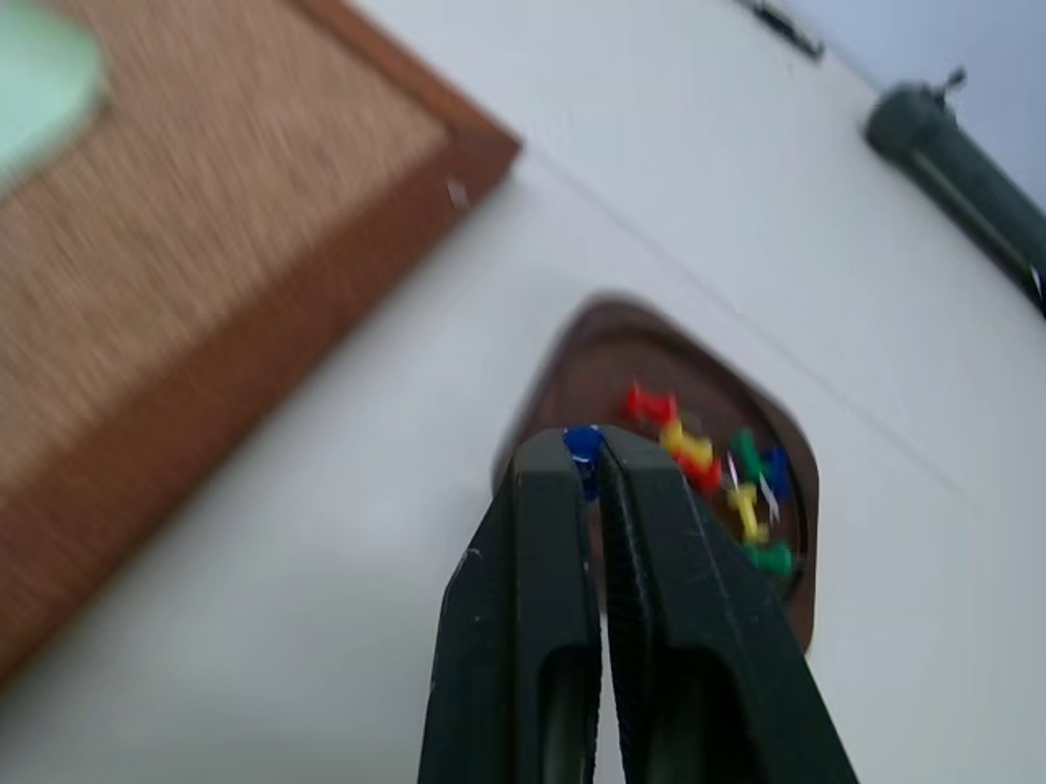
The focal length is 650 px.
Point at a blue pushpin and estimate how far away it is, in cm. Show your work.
Location: (775, 458)
Opposite edges: (772, 448), (783, 500)
Size in pixels = sqrt((783 - 772)**2 + (500 - 448)**2) = 53 px
Actual size ~ 1.5 cm
Distance = focal length * actual size / size in pixels = 650 * 1.5 / 53 = 18.4 cm
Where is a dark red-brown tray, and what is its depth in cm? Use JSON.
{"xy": [615, 343], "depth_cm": 17.8}
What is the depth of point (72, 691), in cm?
9.5
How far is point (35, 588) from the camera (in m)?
0.089
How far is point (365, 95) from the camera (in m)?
0.180
